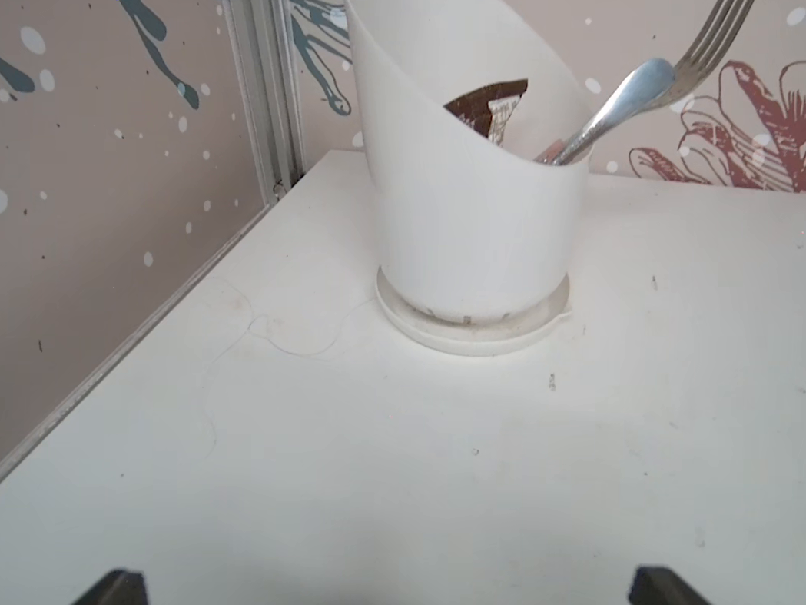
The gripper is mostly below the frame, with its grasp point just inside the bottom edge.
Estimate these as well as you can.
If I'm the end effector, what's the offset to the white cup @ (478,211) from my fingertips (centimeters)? It needs 3.9 cm to the right, 1.5 cm up and 16.0 cm forward.
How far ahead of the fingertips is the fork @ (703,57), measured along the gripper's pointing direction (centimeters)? 19.2 cm or so.
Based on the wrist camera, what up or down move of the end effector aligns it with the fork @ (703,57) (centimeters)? Estimate: 7.3 cm up.
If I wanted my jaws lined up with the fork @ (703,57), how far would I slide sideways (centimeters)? Roughly 14.2 cm to the right.
